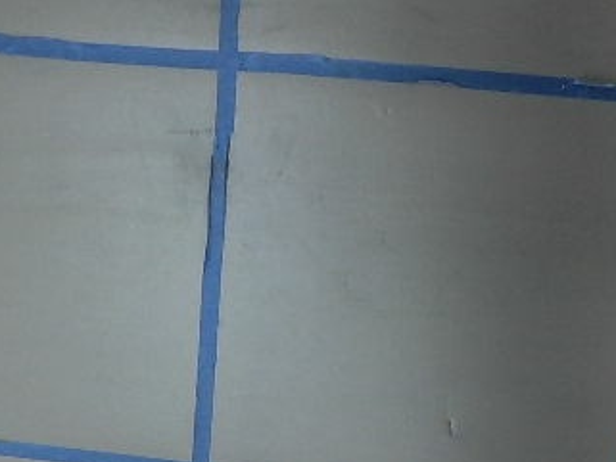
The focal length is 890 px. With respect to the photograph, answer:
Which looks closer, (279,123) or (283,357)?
(279,123)

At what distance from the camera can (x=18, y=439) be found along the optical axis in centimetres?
51.6

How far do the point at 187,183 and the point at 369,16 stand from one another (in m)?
0.129

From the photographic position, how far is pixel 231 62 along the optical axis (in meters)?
0.451

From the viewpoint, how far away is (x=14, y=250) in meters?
0.485

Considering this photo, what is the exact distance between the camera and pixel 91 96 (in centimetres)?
45.9

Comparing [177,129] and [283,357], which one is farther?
[283,357]

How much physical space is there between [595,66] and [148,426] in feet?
1.020

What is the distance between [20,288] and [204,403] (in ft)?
0.398

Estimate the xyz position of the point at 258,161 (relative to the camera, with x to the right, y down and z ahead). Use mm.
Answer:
(-26, -36, 465)

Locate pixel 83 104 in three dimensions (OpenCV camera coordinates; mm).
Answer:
(-118, -67, 461)

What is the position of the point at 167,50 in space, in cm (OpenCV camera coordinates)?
(-7.2, -9.3, 45.1)

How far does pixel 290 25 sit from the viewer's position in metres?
0.445

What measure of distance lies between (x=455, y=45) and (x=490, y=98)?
3.3cm

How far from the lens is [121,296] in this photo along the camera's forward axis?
1.604ft

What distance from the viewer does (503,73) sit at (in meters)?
0.448

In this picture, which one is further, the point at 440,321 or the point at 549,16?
the point at 440,321

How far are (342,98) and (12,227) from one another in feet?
0.633

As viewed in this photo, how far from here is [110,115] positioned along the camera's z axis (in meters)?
0.462

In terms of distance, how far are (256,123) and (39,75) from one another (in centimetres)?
11.7

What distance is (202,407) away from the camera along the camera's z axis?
505mm
